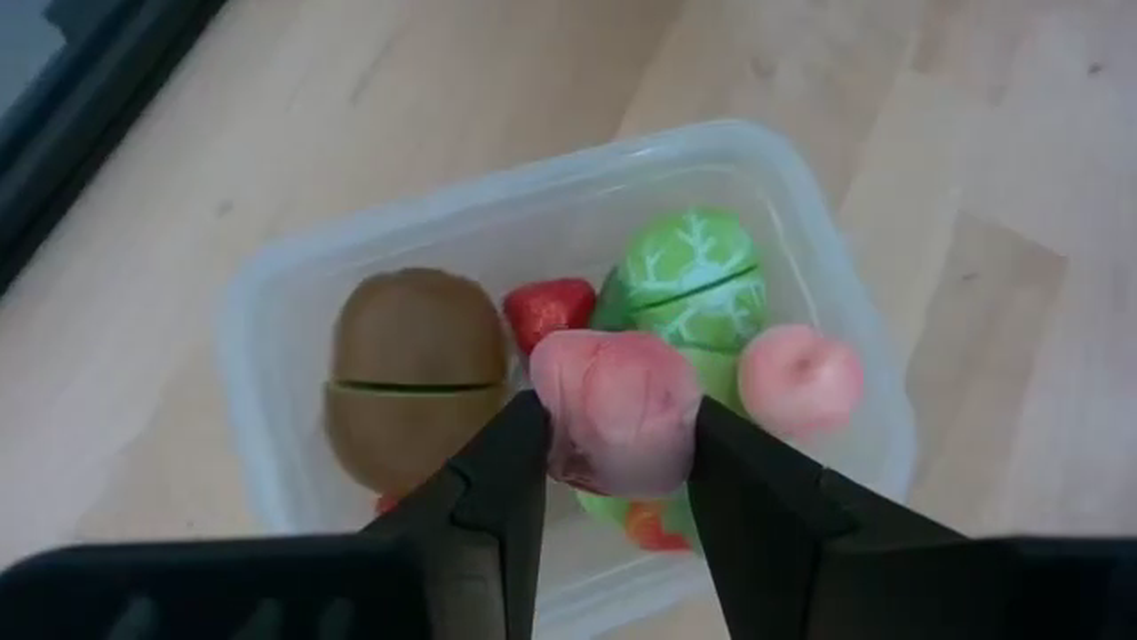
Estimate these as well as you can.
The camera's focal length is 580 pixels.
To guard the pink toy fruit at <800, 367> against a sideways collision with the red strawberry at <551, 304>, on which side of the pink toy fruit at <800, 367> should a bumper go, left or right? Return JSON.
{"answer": "left"}
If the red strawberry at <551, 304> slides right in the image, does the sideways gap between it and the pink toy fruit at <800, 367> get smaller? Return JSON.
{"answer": "yes"}
